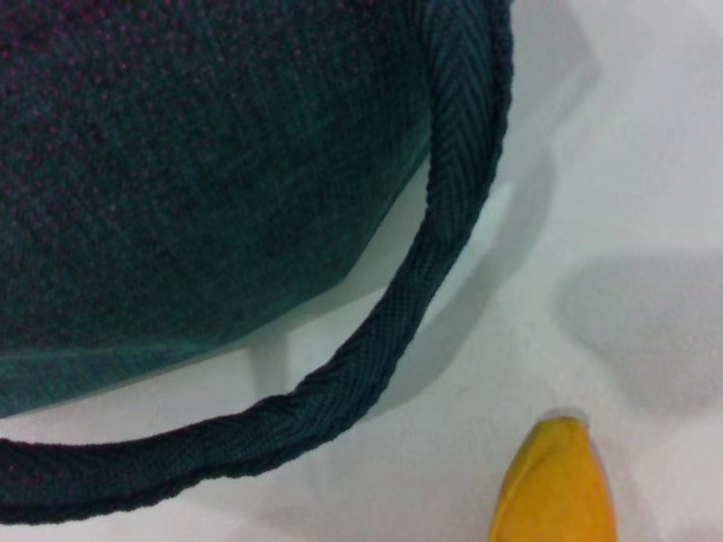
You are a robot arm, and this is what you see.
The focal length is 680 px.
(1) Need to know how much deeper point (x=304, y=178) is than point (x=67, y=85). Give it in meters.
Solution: 0.035 m
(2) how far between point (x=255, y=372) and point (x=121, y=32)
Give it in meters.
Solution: 0.146 m
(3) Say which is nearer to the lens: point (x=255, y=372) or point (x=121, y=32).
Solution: point (x=121, y=32)
